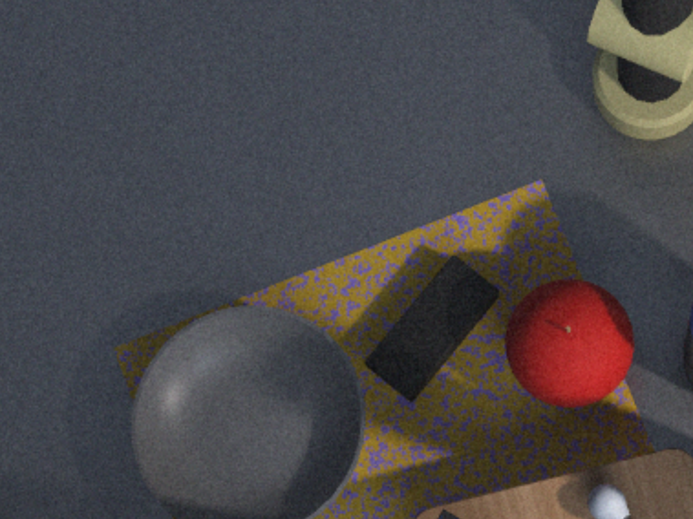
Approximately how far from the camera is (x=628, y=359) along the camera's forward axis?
1203 millimetres

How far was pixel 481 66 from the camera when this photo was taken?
1.316 m

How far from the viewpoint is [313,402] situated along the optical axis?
1270mm

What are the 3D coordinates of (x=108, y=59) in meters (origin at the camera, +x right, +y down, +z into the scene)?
(-0.168, -0.141, 1.354)

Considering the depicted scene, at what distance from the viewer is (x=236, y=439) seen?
1.272 metres

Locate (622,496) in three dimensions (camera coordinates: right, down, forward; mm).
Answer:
(167, 143, 1148)

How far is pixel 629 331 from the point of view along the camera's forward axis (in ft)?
3.953

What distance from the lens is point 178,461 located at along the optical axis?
4.155 feet

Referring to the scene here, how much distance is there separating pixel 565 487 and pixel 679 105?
0.887 ft

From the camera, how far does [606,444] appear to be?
48.90 inches

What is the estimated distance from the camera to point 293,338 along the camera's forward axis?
1.269m
